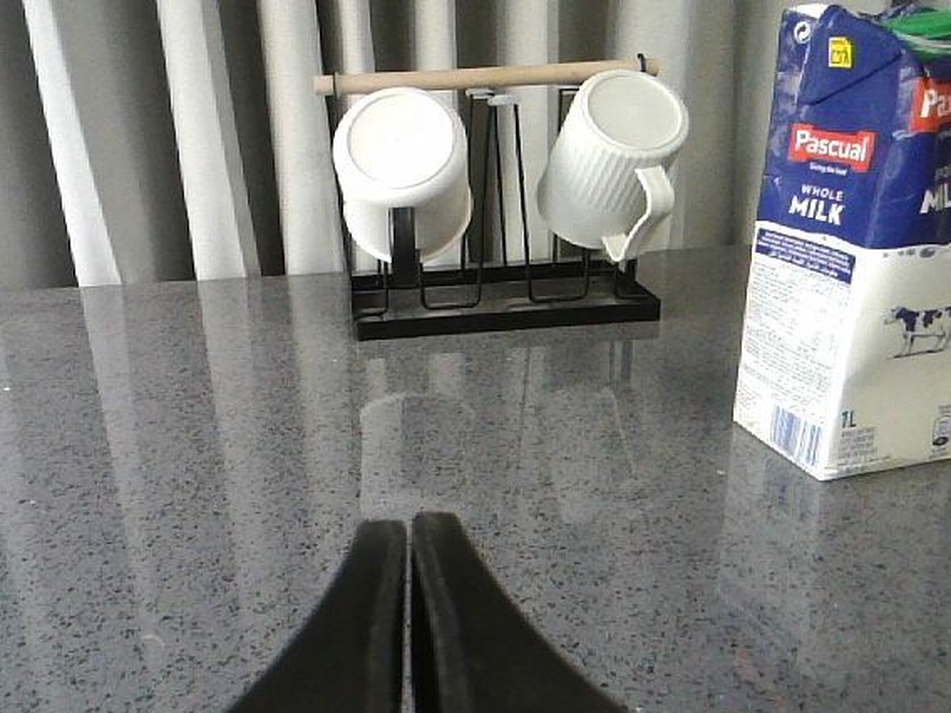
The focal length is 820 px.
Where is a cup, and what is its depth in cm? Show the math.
Position in the image: (605, 191)
Edges: (583, 247), (654, 79)
Size in the image = sqrt((654 - 583)**2 + (247 - 79)**2) = 182 px
True size ~ 11.9 cm
Depth = focal length * true size / size in the image = 820 * 11.9 / 182 = 53.6 cm
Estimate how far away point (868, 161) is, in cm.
33.2
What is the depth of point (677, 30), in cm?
69.6
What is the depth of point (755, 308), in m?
0.409
